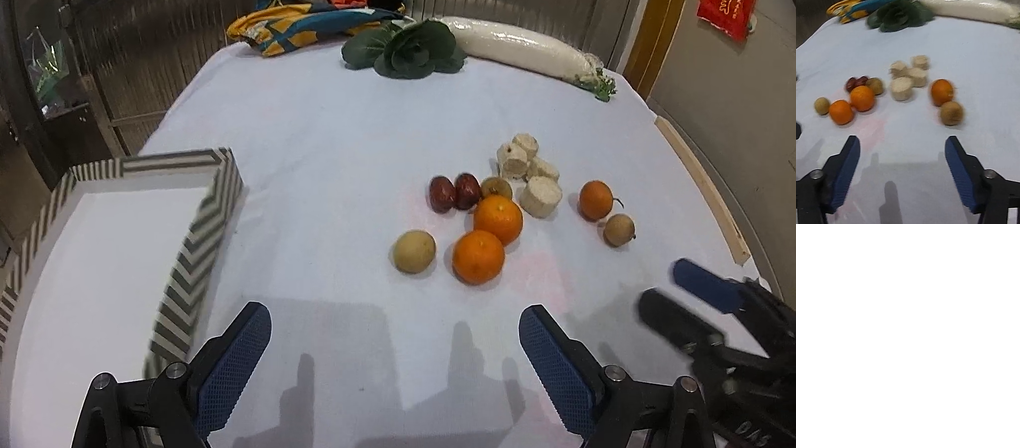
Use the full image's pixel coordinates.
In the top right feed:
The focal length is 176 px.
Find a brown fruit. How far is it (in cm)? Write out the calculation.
Pixel: (951, 113)
Edge pixels: (939, 113), (964, 113)
Apparent size = 964 - 939 = 25 px
Actual size ≈ 2.8 cm
Distance = focal length · actual size / apparent size = 176 · 2.8 / 25 = 19.7 cm
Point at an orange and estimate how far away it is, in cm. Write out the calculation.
Pixel: (941, 92)
Edge pixels: (930, 97), (953, 86)
Apparent size = √((953 - 930)² + (97 - 86)²) = 25 px
Actual size ≈ 3.1 cm
Distance = focal length · actual size / apparent size = 176 · 3.1 / 25 = 21.8 cm
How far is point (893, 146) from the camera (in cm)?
18.6
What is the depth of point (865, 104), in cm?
22.0
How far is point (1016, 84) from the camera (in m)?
0.223
